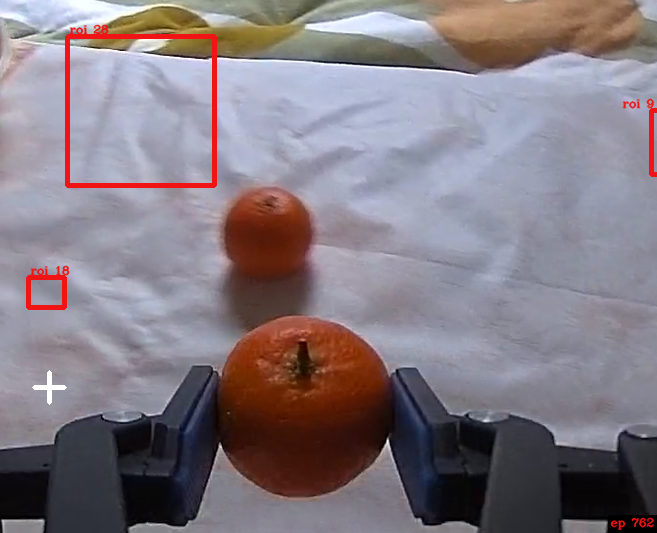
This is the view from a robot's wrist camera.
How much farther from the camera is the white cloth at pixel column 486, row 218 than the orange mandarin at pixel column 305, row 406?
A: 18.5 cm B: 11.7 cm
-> A: 18.5 cm
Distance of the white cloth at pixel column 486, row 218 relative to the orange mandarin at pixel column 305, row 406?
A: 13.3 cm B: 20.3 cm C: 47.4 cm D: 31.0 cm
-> B: 20.3 cm
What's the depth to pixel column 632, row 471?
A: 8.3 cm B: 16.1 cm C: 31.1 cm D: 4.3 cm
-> A: 8.3 cm
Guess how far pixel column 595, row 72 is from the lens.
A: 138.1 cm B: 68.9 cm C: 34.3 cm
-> B: 68.9 cm
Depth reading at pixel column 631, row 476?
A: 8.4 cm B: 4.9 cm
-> A: 8.4 cm
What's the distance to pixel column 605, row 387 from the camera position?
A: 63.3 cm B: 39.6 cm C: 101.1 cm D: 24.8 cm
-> D: 24.8 cm
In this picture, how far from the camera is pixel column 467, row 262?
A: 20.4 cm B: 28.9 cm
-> B: 28.9 cm
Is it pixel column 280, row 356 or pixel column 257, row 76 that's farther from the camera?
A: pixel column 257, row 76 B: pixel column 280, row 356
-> A: pixel column 257, row 76
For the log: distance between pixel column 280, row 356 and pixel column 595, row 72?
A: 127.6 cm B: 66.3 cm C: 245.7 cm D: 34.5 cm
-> B: 66.3 cm
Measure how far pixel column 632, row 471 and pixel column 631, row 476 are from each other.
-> 0.1 cm
